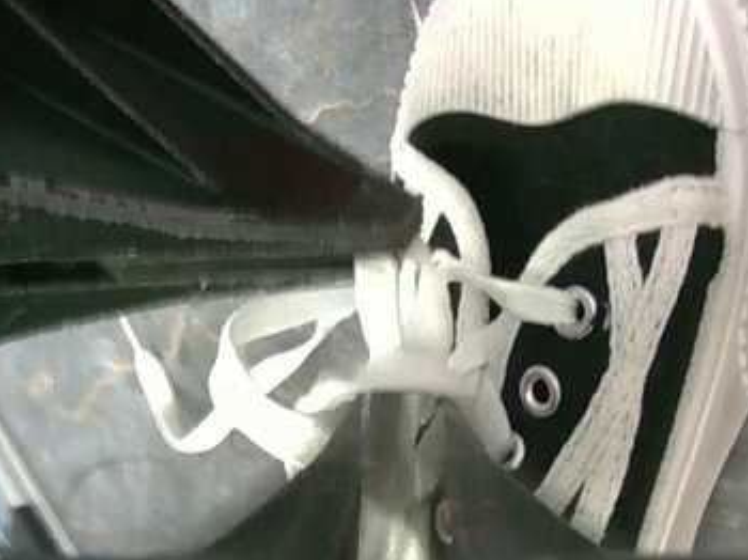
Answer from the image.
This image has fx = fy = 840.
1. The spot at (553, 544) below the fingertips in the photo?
Yes.
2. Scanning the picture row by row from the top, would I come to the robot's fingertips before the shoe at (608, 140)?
No.
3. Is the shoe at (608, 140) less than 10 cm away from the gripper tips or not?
Yes.
